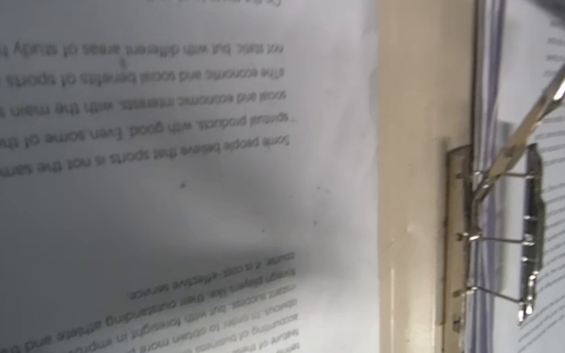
Question: How far is the metal clip at (534,197) from where the picture was taken (cm)? Digits only.
Answer: 18.3

Question: How far is the spot at pixel (40,8) from where the picture was taken (cm)? Digits only.
Answer: 7.9

Question: How far is the spot at pixel (505,155) from where the picture was taken (cm)? Digits only.
Answer: 16.3

Question: How far is the spot at pixel (176,26) from where the picture was taken (cm)? Digits only.
Answer: 9.4

Question: How far is the spot at pixel (20,187) from where the picture was taken (cm)? Digits only.
Answer: 8.0

Question: How far is the spot at pixel (51,251) from where the picture was taken (cm)? Digits only.
Answer: 8.4

Question: Check whether the distance from the camera to the spot at pixel (50,128) is below 6 centimeters. (yes/no)
Answer: No.

Question: Depth estimate for the spot at pixel (36,54), please. [cm] Digits only.
Answer: 8.0

